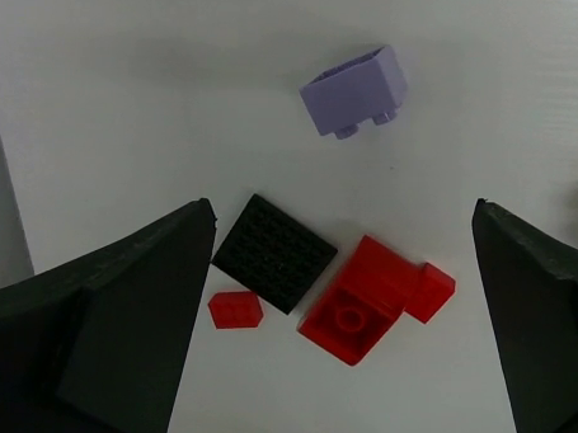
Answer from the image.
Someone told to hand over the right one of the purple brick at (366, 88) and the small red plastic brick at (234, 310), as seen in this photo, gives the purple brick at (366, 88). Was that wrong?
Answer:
no
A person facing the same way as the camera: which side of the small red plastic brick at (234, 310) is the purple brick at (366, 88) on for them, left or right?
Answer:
right
